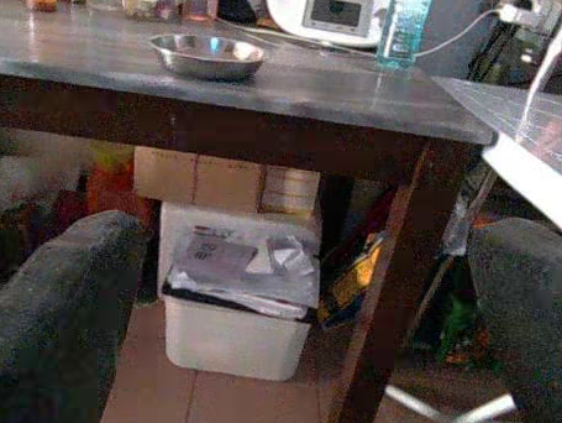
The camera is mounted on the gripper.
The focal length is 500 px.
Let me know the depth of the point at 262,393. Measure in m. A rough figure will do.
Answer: 1.10 meters.
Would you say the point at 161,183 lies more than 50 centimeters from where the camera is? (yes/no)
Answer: yes
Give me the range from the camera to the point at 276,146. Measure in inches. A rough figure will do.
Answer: It's roughly 25 inches from the lens.
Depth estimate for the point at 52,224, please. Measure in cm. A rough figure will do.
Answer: That's 121 centimeters.
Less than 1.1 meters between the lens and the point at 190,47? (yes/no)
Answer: yes
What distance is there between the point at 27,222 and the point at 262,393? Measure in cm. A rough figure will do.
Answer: Estimated: 70 centimeters.
